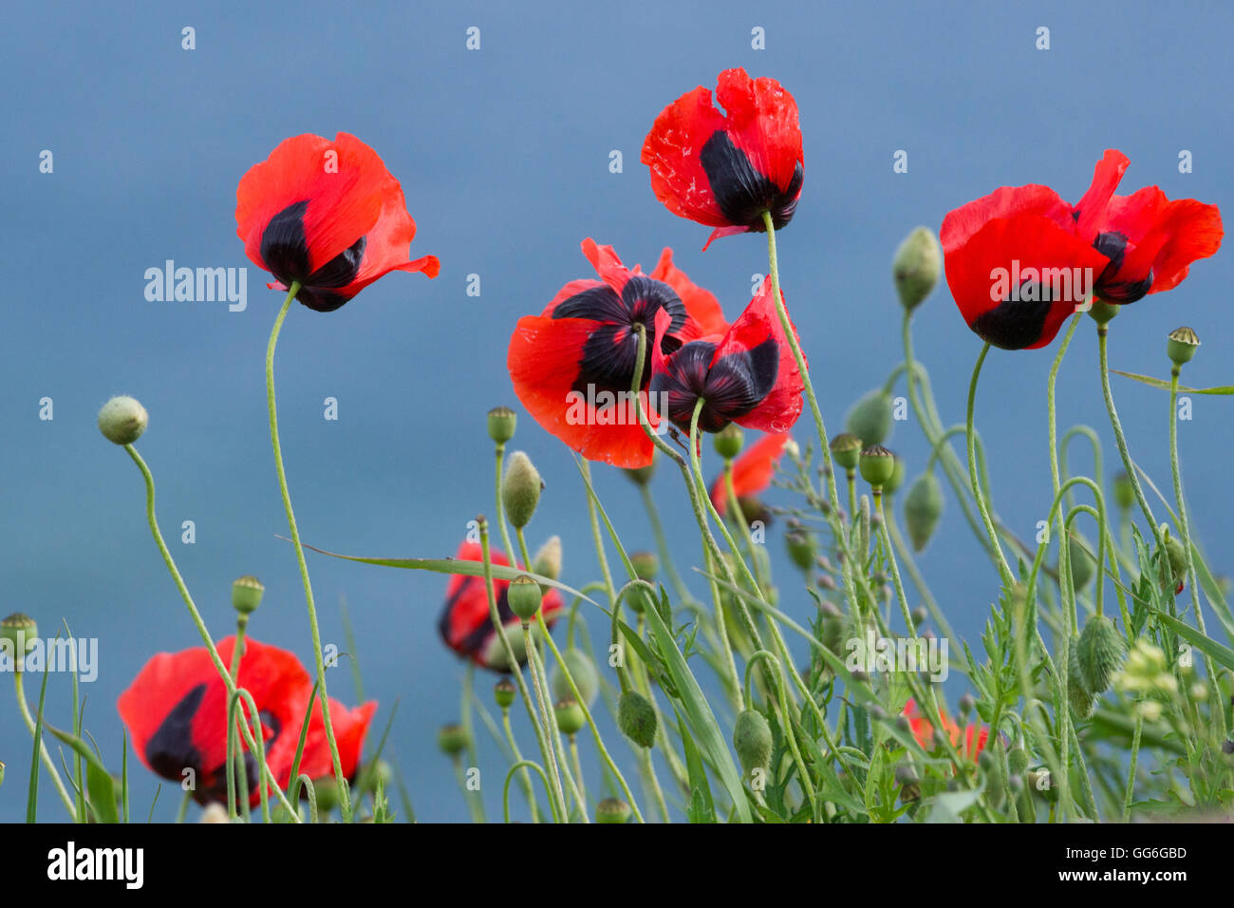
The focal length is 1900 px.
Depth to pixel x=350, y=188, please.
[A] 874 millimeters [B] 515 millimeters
B
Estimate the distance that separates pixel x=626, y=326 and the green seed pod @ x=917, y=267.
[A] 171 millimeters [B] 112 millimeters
B
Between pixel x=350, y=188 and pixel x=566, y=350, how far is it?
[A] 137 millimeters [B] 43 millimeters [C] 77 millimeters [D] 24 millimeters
C
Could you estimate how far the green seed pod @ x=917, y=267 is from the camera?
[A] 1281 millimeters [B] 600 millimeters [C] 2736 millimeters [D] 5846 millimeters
B
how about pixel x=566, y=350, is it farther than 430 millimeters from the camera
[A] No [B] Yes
B
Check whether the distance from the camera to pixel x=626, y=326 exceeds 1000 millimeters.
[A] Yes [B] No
B
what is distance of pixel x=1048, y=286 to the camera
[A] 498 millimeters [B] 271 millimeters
A
